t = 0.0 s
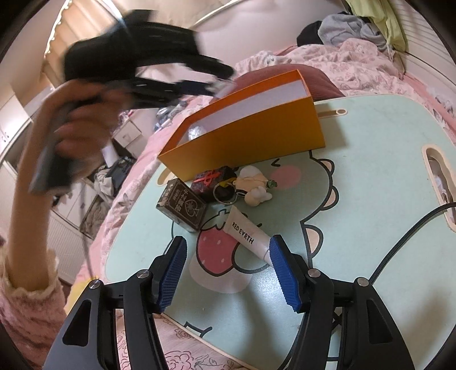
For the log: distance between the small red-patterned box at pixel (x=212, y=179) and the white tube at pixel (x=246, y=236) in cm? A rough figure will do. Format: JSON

{"value_cm": 8}

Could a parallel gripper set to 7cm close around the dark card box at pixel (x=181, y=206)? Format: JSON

{"value": true}

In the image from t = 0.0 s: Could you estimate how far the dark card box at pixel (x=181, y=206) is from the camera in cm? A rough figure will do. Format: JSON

{"value_cm": 19}

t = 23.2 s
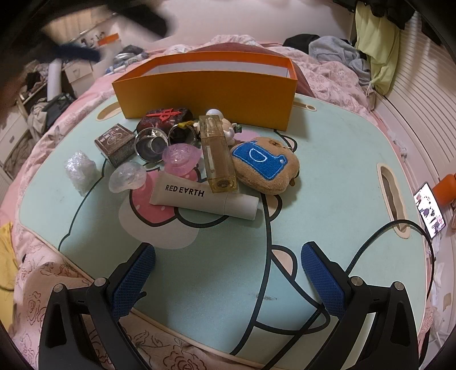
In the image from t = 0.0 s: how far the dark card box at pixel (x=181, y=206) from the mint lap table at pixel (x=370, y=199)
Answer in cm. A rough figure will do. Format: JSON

{"value_cm": 19}

